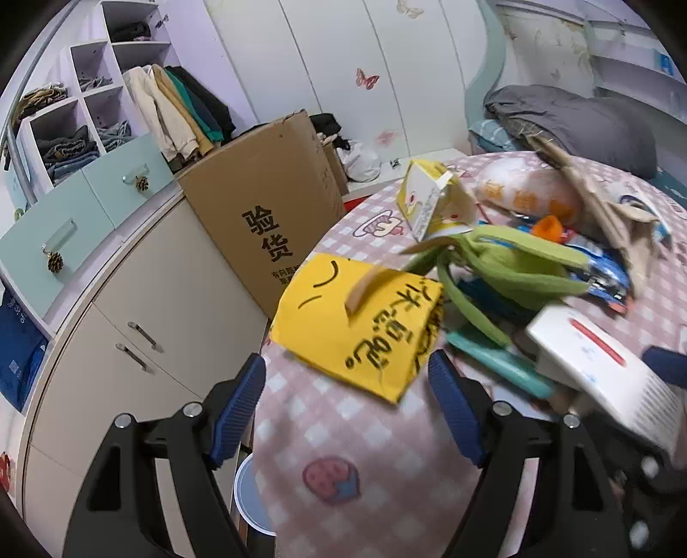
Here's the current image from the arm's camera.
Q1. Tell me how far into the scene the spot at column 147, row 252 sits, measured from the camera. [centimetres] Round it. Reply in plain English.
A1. The camera is separated from the spot at column 147, row 252 by 59 cm.

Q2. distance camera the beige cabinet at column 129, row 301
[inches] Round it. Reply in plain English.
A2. Measured from the camera, the beige cabinet at column 129, row 301 is 20 in away.

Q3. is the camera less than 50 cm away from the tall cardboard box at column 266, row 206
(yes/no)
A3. no

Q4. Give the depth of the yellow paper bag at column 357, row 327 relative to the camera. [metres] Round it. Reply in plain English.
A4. The yellow paper bag at column 357, row 327 lies at roughly 0.12 m from the camera.

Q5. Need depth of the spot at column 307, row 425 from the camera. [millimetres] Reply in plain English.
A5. The camera sees the spot at column 307, row 425 at a depth of 135 mm.

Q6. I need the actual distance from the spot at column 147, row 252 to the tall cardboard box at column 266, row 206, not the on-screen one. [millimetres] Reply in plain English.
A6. The estimated distance from the tall cardboard box at column 266, row 206 to the spot at column 147, row 252 is 400 mm.

